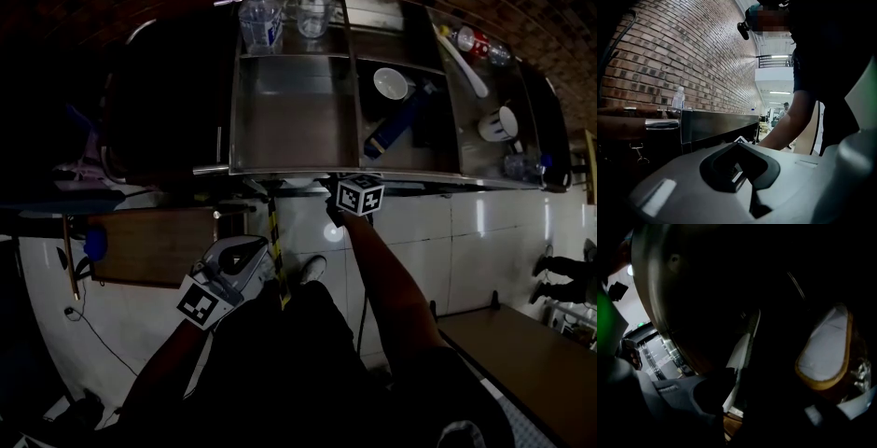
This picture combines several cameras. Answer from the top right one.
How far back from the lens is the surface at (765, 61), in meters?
2.653 m
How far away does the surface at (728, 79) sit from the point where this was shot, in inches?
40.6 in
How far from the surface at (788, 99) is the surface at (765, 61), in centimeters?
304.6 cm
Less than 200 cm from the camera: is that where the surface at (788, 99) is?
no
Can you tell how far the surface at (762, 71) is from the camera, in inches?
99.7 in
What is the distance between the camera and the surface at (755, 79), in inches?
105.7 in
